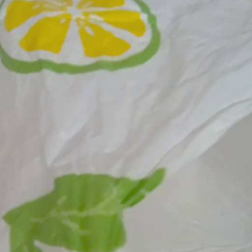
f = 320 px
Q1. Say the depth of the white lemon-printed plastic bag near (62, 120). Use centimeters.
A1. Roughly 11.5 cm.

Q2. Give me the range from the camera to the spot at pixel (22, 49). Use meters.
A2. Roughly 0.136 m.

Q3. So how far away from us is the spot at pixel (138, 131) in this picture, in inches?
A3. Roughly 4.6 in.

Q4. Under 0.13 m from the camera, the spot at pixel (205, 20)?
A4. No.

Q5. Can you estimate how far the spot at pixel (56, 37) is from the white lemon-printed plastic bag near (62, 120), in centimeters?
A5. Roughly 4.0 cm.

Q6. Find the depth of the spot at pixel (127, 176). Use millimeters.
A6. Roughly 104 mm.

